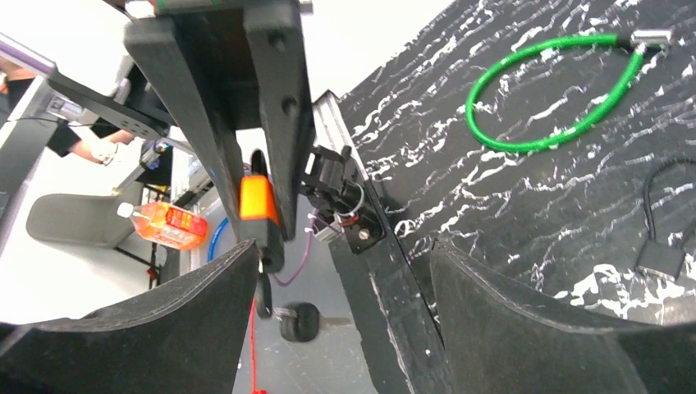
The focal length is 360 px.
- From the viewpoint of this shot, is the point at [326, 372] under 300 mm away? Answer yes or no.
= no
- Out of the point at [417, 368] and the point at [190, 322], which one is the farther away?
= point at [417, 368]
- From where this photo was taken, how far away is the point at [17, 309]? (Unit: mm)
= 1822
